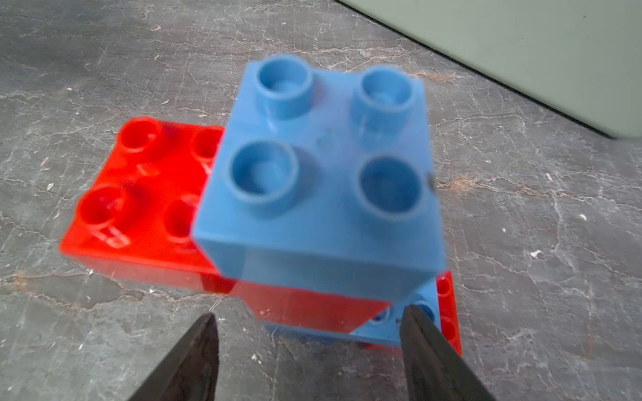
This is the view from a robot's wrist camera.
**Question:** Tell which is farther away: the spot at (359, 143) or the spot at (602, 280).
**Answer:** The more distant is the spot at (602, 280).

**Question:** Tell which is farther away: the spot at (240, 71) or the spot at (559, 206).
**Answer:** The more distant is the spot at (240, 71).

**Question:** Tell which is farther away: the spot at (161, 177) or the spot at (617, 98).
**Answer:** The more distant is the spot at (617, 98).

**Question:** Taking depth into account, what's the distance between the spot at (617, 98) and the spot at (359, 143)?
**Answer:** They're about 26.3 centimetres apart.

